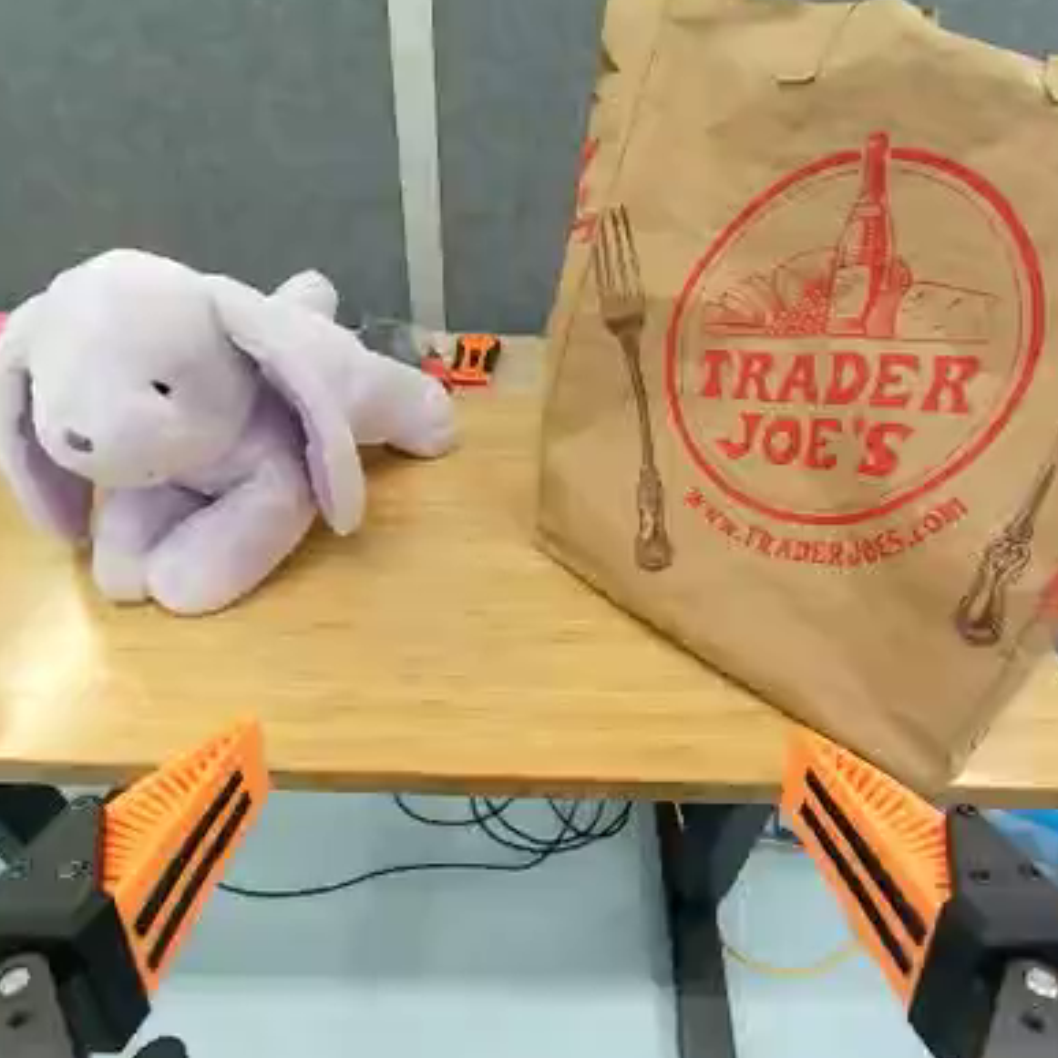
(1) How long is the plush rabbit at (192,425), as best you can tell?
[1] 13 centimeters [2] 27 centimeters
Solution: 2
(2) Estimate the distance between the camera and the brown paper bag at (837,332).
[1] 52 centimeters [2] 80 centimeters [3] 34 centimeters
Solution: 3
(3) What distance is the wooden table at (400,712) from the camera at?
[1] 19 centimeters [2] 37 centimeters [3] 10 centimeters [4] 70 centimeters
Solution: 2
